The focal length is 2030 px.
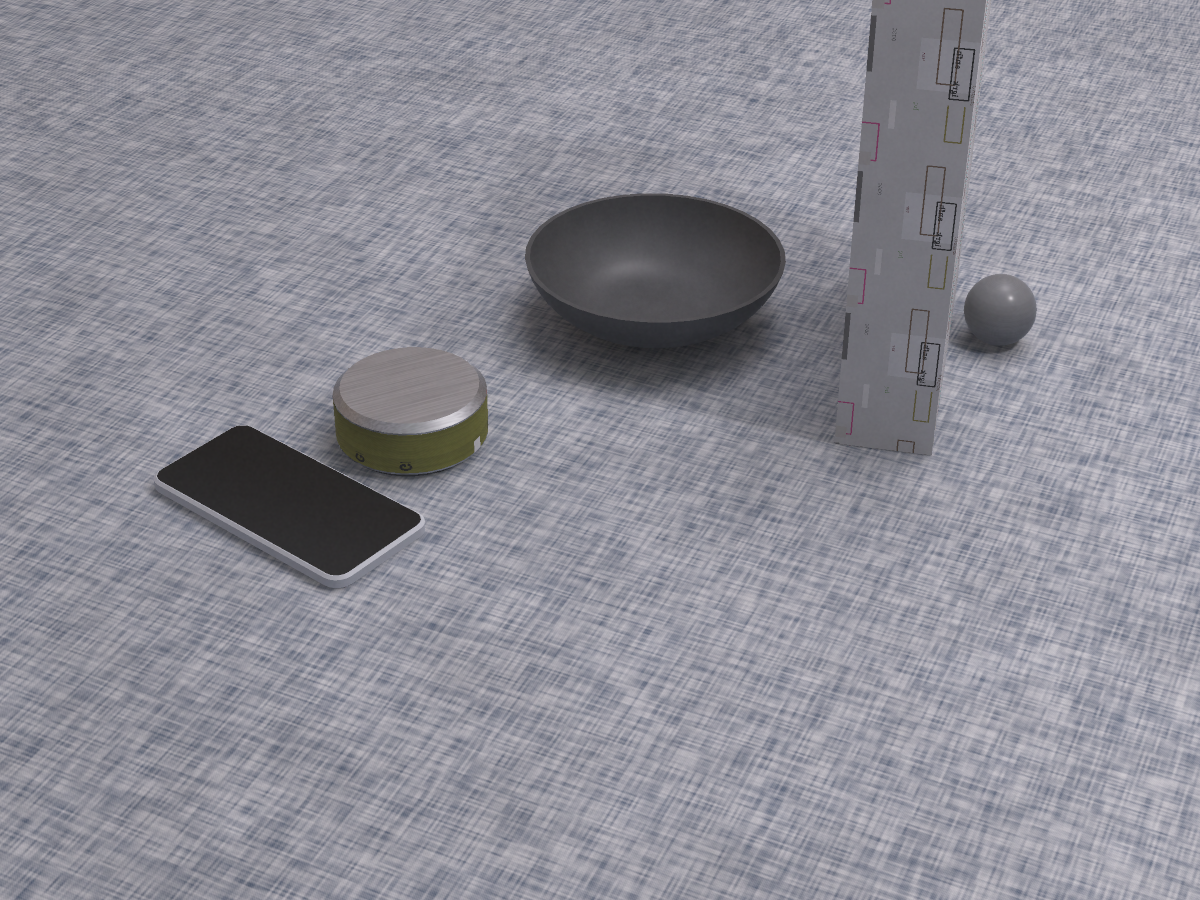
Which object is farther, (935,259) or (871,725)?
(935,259)

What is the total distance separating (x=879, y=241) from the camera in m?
1.058

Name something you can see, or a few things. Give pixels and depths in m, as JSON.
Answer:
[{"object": "phone", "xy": [290, 505], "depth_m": 1.073}, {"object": "ball", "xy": [1000, 309], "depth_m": 1.193}]

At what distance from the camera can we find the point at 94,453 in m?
1.126

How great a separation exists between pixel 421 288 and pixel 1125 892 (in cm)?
60.4

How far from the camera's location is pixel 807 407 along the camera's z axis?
1.166 metres

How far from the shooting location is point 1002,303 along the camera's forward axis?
1.193 meters

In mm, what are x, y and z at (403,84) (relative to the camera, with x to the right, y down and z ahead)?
(-147, -273, 1519)

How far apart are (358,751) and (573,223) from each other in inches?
17.77

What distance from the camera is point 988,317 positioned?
1196 mm

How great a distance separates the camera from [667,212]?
4.229 feet

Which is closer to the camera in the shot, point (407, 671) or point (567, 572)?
point (407, 671)

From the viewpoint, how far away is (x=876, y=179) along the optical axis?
103.8 centimetres

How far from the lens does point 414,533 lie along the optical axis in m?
1.057

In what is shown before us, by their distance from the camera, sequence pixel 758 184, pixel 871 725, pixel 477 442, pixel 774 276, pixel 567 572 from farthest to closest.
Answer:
1. pixel 758 184
2. pixel 774 276
3. pixel 477 442
4. pixel 567 572
5. pixel 871 725

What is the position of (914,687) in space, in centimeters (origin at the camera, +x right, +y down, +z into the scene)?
(15.0, 11.3, 97.0)

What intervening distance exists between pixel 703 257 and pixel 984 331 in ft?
0.613

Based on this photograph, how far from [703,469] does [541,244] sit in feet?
0.696
